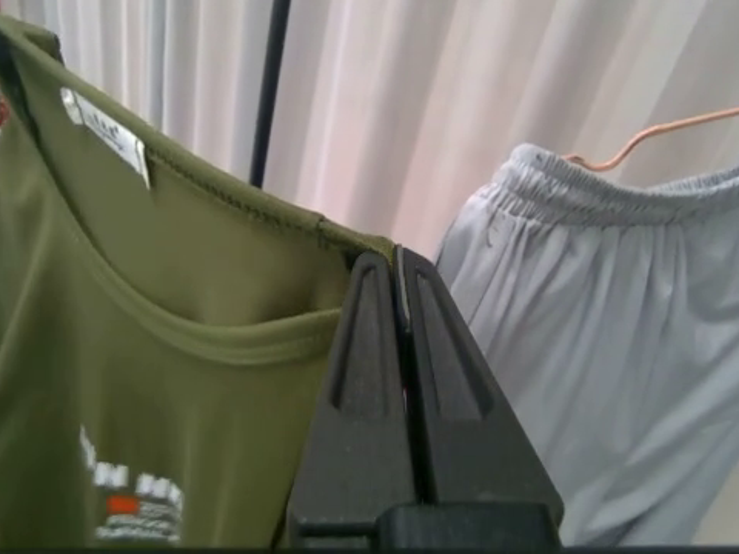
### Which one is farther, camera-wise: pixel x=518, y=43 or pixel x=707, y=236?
Pixel x=518, y=43

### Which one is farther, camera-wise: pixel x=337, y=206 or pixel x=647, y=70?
Pixel x=337, y=206

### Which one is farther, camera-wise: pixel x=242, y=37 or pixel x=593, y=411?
Pixel x=242, y=37

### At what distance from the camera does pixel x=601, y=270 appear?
About 384 millimeters

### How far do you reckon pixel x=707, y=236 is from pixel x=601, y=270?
About 93 millimeters

